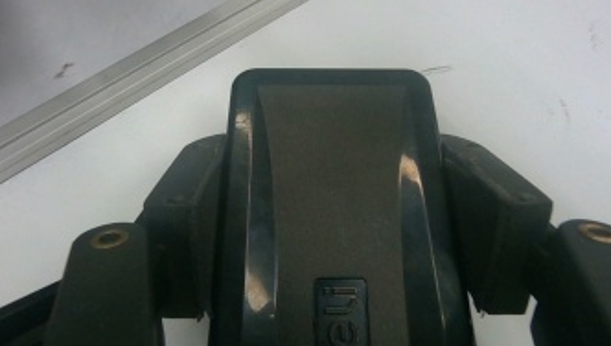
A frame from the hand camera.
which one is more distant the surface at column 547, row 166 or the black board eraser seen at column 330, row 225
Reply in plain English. That's the surface at column 547, row 166.
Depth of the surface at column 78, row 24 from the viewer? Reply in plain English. Depth: 6.1 inches.
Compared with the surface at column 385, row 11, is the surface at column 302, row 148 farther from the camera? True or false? false
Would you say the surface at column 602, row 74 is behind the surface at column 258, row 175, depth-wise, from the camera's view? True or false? true
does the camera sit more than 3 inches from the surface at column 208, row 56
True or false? true
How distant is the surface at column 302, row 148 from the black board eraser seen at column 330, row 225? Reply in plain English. The distance is about 0.7 inches.
